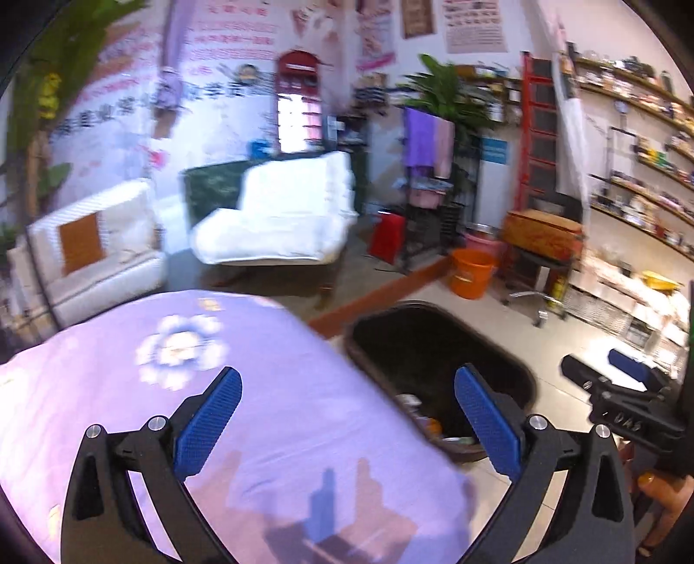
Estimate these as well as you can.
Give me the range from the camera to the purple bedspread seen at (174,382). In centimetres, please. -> It's about 25.9 centimetres away.
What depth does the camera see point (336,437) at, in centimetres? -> 20.8 centimetres from the camera.
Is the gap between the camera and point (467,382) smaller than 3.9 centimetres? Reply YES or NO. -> NO.
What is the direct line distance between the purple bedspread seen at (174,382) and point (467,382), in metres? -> Looks like 0.316 metres.
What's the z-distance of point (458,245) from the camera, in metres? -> Maybe 2.019 metres.
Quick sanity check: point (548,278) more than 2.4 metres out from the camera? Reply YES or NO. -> NO.
